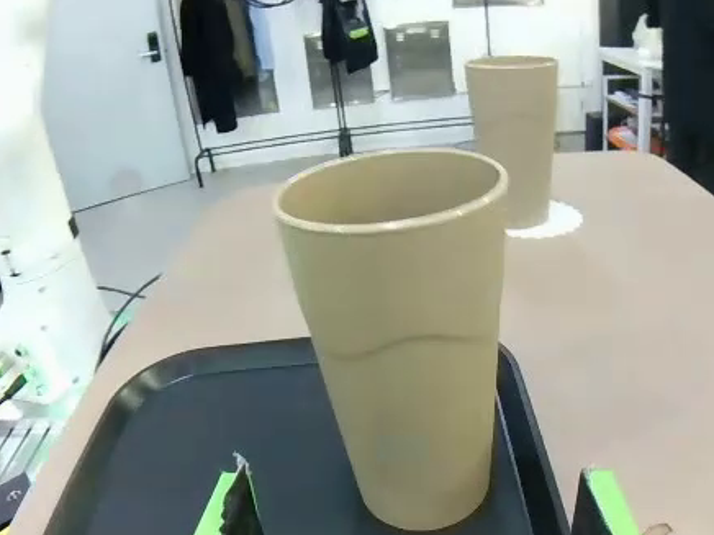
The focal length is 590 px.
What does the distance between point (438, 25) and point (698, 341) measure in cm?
358.6

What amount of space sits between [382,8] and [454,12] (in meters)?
0.452

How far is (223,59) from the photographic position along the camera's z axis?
3.503 metres

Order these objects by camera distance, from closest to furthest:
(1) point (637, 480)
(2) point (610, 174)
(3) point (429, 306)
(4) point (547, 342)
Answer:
(3) point (429, 306) < (1) point (637, 480) < (4) point (547, 342) < (2) point (610, 174)

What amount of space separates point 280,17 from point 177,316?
11.386ft

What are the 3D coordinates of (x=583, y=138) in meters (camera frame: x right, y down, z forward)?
(1.454, -0.865, 3.620)

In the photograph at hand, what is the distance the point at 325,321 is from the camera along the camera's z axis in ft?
0.682

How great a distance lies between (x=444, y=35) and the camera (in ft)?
11.748

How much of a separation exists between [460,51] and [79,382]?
3.488 m

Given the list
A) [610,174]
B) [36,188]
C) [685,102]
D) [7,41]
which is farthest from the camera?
[685,102]

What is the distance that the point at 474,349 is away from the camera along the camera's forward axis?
20.8 cm

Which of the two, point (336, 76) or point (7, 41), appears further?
point (336, 76)

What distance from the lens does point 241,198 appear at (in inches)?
29.70

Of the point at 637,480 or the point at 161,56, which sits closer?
the point at 637,480

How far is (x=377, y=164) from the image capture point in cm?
24.9

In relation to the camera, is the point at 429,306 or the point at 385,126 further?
the point at 385,126

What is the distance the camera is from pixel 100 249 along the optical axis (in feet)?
10.294

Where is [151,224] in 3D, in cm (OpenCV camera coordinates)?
(-120.7, -26.2, 335.6)

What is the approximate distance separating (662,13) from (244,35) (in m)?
2.498

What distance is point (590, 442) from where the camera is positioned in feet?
0.951

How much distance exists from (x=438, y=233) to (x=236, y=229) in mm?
503

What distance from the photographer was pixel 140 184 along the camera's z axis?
3.997m

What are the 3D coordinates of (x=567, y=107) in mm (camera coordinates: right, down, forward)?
(1390, -1103, 3739)
